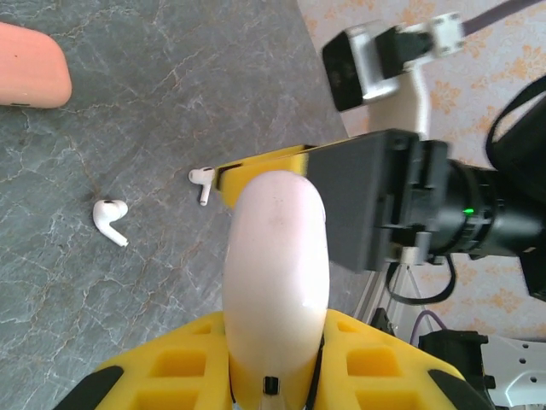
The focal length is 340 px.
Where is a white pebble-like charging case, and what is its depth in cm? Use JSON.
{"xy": [277, 257], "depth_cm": 6.1}
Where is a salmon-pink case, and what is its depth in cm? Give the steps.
Location: (30, 64)
Edge pixels: (36, 31), (36, 107)
Apparent size = 107 - 31 = 76 px
True size ~ 4.4 cm
Depth = focal length * true size / apparent size = 340 * 4.4 / 76 = 19.7 cm
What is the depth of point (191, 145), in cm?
29.7
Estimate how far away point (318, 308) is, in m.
0.064
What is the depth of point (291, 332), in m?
0.062
